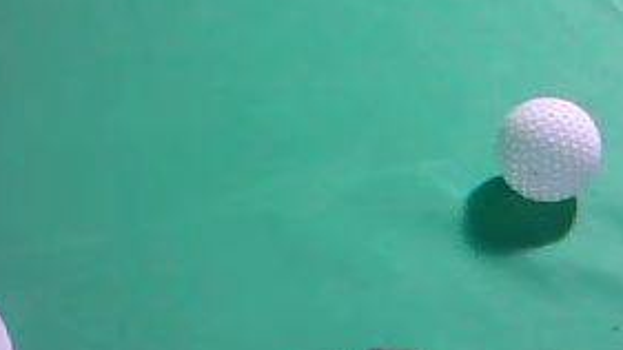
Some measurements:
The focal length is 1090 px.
the dimpled white ball camera range ... 39.6 cm
width (the dimpled white ball) ... 3.7 cm
